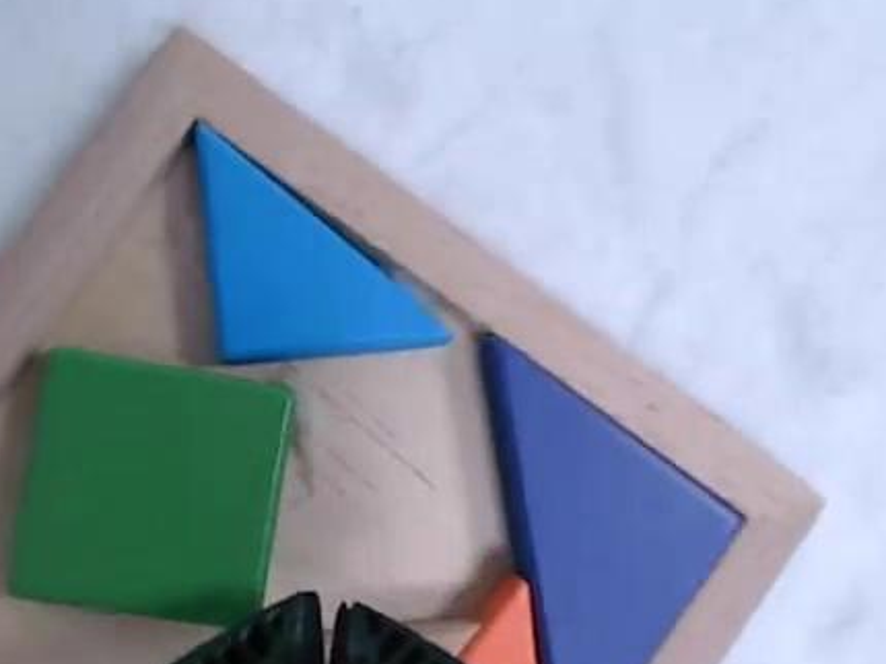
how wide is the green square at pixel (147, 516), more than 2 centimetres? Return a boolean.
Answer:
true
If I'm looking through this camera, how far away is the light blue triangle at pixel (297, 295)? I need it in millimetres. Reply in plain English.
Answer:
The distance between the lens and the light blue triangle at pixel (297, 295) is 140 millimetres.
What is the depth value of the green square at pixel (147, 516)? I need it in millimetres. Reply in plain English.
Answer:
The green square at pixel (147, 516) has a depth from the camera of 137 millimetres.
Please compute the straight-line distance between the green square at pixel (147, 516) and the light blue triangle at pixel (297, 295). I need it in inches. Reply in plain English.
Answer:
As the crow flies, the green square at pixel (147, 516) to the light blue triangle at pixel (297, 295) is 1.6 inches.
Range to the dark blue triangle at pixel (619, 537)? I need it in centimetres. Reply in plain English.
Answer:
Seen from the camera, the dark blue triangle at pixel (619, 537) lies at a depth of 14.4 centimetres.
